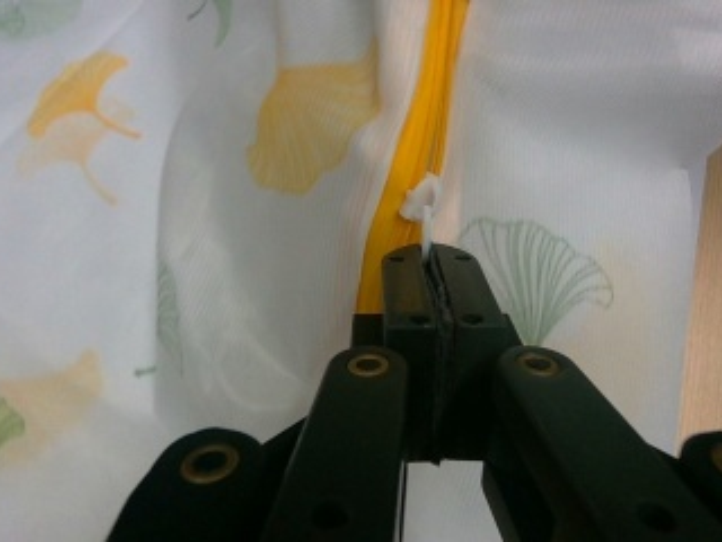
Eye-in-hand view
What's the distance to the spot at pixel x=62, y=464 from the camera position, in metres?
0.178 metres
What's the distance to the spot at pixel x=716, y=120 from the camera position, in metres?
0.177 metres
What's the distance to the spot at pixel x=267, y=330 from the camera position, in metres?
0.189 metres
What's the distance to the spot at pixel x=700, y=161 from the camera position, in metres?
0.189 metres
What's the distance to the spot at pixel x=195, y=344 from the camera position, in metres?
0.188 metres
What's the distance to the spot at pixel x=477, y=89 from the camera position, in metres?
0.165 metres
